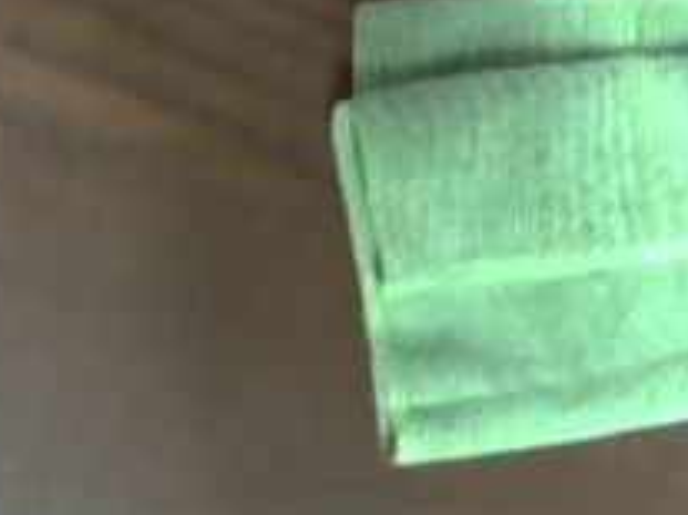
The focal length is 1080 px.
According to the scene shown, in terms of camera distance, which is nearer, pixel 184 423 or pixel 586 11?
pixel 184 423

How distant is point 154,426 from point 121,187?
0.06 metres

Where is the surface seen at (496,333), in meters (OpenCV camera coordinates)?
(0.043, 0.022, 0.300)

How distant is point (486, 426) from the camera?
300 mm

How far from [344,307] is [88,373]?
0.07 meters

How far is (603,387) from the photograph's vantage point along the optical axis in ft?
1.01

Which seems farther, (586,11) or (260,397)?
(586,11)

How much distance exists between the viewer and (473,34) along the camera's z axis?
0.31m

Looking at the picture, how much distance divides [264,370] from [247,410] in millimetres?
11

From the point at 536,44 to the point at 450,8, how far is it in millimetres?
27

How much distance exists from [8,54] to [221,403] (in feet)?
0.34

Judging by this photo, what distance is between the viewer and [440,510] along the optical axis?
298mm

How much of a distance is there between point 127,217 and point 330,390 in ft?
0.23

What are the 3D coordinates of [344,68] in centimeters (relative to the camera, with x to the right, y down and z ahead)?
(0.1, -5.2, 30.4)

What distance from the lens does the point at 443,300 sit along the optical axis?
297 mm

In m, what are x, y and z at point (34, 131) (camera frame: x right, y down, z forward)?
(-0.076, -0.031, 0.278)

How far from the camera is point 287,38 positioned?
11.79 inches

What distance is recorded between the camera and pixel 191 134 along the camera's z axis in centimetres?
28.9

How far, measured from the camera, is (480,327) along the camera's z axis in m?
0.30

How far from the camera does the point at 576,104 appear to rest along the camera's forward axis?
0.30 meters
